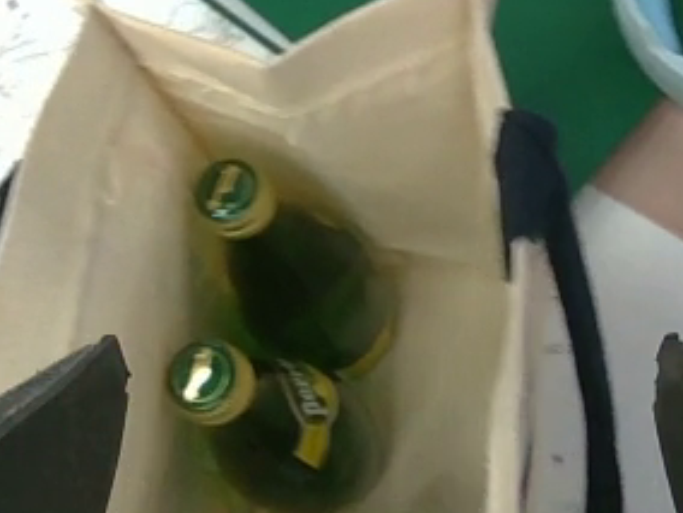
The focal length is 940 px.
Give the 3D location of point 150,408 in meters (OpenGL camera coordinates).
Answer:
(-0.064, -0.051, -0.322)

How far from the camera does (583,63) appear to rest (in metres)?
0.510

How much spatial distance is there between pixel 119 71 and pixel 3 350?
95mm

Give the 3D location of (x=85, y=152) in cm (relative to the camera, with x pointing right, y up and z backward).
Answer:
(-8.0, 3.3, -30.1)

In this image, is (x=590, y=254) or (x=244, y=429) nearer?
(x=244, y=429)

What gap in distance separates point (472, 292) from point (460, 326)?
19 millimetres

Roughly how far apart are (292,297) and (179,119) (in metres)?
0.106

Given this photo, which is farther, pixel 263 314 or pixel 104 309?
pixel 263 314

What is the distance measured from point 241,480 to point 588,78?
285mm

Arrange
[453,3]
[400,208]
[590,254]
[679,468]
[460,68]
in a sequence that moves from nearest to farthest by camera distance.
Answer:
[679,468], [453,3], [460,68], [400,208], [590,254]

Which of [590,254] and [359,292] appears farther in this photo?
[590,254]

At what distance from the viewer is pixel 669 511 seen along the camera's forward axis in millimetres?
447

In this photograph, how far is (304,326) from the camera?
0.417 meters

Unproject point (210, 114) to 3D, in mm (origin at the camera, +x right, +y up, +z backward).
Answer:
(-44, 48, -318)

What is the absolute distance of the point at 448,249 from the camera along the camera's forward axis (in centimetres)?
46.3

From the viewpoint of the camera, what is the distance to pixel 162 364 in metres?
0.328

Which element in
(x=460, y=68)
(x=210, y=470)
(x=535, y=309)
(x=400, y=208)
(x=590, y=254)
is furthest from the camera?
(x=590, y=254)

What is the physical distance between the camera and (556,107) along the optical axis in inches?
19.93

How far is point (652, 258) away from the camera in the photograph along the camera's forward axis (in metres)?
0.492

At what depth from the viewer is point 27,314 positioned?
283 millimetres

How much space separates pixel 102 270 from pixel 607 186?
30.4cm

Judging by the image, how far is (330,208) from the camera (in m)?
0.383

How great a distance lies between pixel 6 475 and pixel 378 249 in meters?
0.354
